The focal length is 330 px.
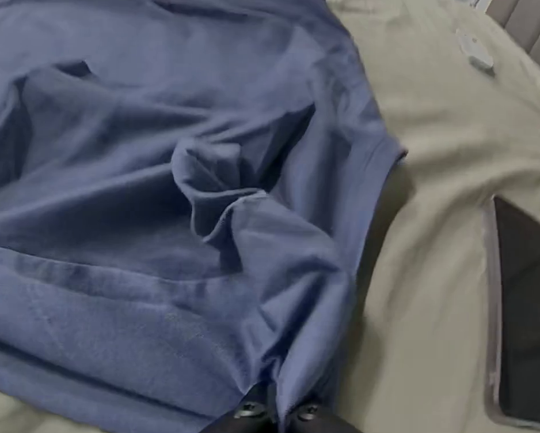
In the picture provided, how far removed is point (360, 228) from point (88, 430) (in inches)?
5.97

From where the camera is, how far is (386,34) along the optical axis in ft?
1.17

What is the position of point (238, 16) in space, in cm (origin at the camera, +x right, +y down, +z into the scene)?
(-3.1, -18.8, 27.2)

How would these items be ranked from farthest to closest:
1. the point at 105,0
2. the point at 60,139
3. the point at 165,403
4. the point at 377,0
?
the point at 377,0 → the point at 105,0 → the point at 60,139 → the point at 165,403

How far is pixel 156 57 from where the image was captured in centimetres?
21.7

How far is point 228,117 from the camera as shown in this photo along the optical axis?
0.18m

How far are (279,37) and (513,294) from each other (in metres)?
0.27

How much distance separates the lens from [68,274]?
121mm

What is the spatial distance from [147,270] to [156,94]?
112 mm

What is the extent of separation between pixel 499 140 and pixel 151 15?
0.36m

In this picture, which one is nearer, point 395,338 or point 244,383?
point 244,383

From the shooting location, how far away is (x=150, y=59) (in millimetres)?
215

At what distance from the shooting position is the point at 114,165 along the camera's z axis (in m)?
0.15

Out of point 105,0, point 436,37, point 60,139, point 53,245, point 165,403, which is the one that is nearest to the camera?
point 165,403

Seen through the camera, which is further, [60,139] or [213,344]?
[60,139]

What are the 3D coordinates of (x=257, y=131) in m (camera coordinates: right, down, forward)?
(-0.007, -0.046, 0.176)

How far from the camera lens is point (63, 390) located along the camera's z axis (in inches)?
3.87

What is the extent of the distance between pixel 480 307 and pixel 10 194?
0.27m

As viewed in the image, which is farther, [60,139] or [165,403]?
[60,139]

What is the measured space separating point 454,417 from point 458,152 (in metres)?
0.20

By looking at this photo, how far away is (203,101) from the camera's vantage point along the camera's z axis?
19.1 cm

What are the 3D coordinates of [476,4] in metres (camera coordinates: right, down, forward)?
(1.981, -2.164, 2.382)

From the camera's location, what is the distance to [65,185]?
0.14 m
